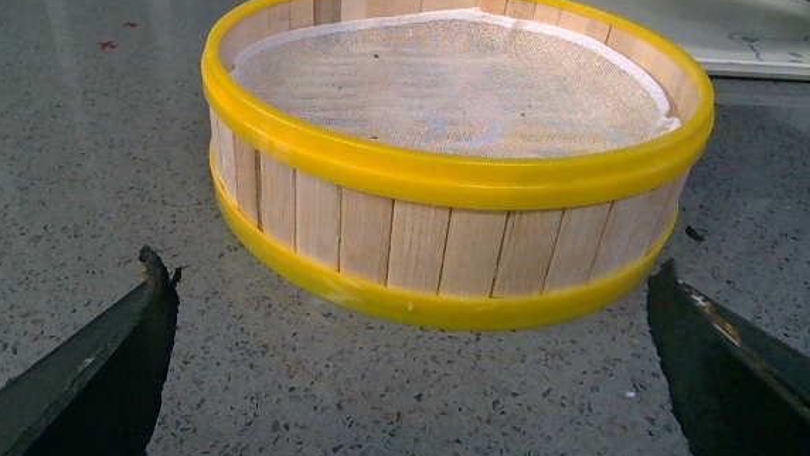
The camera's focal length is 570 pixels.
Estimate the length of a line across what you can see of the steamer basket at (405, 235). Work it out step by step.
Real size ≈ 17.4 cm
Edges: (211, 124), (683, 183)
Size in the image = √((683 - 211)² + (183 - 124)²) = 476 px
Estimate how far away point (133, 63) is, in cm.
38.5
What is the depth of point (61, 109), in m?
0.322
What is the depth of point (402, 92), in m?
0.298
